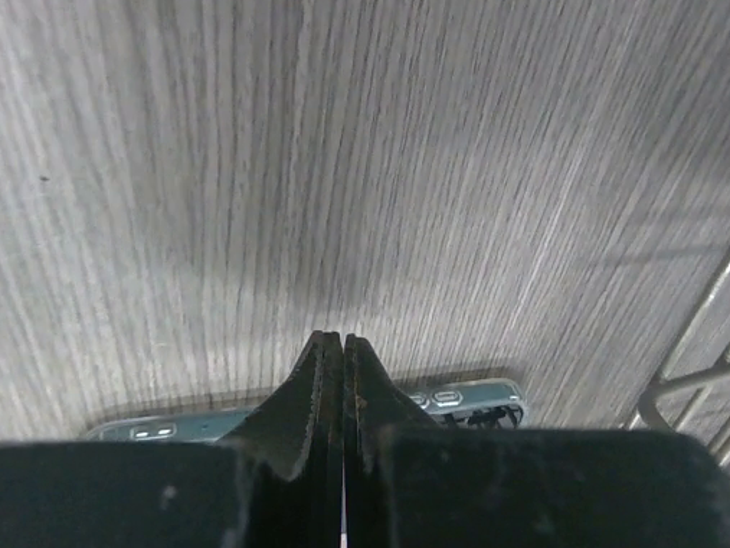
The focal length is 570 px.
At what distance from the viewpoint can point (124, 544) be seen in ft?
0.097

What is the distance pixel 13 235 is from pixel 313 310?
0.242 ft

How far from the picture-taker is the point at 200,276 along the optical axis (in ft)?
0.451

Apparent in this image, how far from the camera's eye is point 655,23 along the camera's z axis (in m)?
0.133

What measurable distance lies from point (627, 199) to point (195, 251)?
0.406 feet

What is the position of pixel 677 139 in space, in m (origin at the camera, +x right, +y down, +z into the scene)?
(0.087, -0.038, 0.159)

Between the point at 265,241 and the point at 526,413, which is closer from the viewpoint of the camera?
the point at 265,241

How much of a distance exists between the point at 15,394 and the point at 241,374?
5.8 cm

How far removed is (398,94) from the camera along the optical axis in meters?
0.124

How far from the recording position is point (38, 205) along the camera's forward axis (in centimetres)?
11.4

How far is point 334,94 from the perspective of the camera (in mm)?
120

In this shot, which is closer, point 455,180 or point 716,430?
point 455,180

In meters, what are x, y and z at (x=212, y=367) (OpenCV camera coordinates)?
(-0.043, 0.026, 0.157)

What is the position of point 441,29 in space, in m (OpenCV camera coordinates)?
(0.016, -0.051, 0.118)

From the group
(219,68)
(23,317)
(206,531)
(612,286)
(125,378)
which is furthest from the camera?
(612,286)

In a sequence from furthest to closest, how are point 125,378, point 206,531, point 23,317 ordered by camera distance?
point 125,378 > point 23,317 > point 206,531

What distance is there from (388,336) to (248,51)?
94 mm

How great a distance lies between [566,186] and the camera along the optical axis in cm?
15.7

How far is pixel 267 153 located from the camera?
12.3 cm

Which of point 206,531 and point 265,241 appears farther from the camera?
point 265,241

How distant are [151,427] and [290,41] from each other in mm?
111

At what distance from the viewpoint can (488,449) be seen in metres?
0.034

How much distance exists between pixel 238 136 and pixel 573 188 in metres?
0.094
